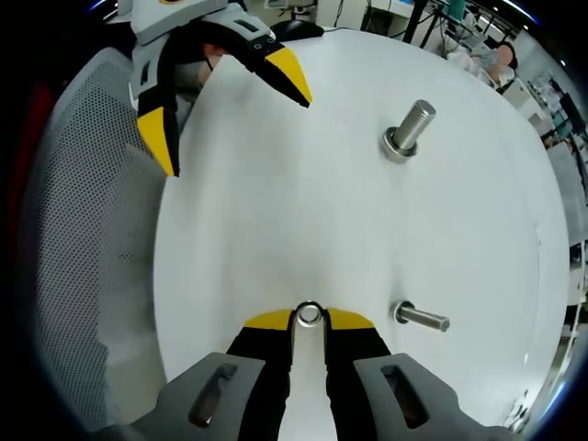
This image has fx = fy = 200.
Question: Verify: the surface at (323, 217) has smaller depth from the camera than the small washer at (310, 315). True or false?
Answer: False

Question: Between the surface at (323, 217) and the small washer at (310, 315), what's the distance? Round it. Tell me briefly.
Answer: As the crow flies, the surface at (323, 217) to the small washer at (310, 315) is 8 cm.

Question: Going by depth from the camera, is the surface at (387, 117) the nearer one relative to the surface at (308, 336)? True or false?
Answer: False

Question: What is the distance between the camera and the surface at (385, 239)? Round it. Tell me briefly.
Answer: The surface at (385, 239) has a depth from the camera of 15 cm.

